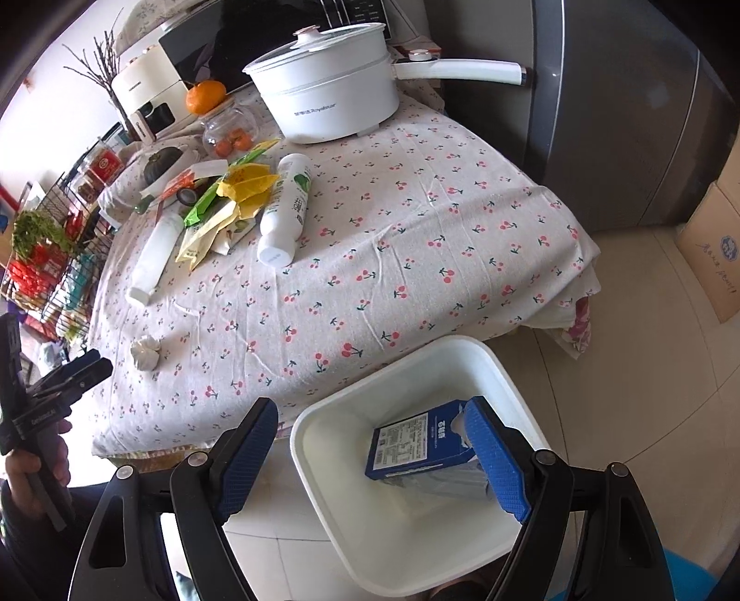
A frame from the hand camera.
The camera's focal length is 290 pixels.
In camera coordinates, the white square bin at (416, 522) has a depth of 36.6 cm.
In camera coordinates, the blue box at (421, 444) has a depth of 37.3 cm.
Measured point to point, point (394, 112) and the white square bin at (416, 522) are 66.4 cm apart.
Relative to the camera, point (311, 350) sits at a depth of 24.6 cm.
